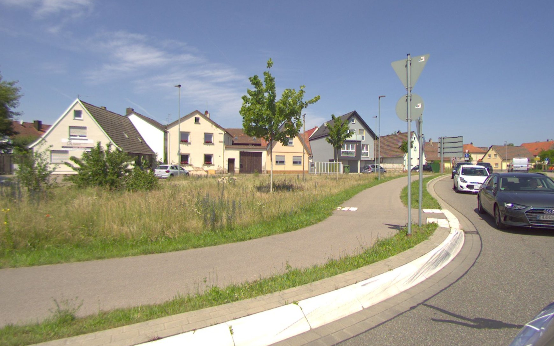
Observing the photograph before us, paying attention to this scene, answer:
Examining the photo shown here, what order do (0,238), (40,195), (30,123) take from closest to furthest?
(0,238) < (40,195) < (30,123)

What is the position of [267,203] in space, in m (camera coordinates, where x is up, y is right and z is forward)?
(-0.98, -0.31, 10.66)

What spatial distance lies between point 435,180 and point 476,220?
20.0 meters

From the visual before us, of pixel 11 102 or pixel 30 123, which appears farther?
pixel 30 123

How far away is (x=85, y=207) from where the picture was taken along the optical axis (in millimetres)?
7263

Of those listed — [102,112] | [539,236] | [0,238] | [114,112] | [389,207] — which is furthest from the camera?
[114,112]

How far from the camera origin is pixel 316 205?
12401mm

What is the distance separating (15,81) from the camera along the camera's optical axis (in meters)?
34.6

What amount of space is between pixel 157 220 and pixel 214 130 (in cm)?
3578

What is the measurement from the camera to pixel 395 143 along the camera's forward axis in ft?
204

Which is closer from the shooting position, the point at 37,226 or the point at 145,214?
the point at 37,226

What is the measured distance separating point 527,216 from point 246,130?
10433mm

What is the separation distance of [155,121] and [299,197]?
5080 centimetres

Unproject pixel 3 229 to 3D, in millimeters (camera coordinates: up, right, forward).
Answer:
(-1010, -5116, 6006)

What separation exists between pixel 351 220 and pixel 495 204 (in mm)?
4009

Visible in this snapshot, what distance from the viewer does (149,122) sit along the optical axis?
48737 mm

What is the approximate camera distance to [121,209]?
25.0 ft

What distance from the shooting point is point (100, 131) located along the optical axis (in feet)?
120

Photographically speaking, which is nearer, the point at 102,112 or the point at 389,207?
the point at 389,207

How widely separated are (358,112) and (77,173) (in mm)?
49339

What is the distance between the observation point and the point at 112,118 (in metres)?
42.3

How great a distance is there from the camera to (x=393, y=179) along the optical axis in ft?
103

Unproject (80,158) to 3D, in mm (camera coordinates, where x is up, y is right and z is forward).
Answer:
(643, -8742, 14220)
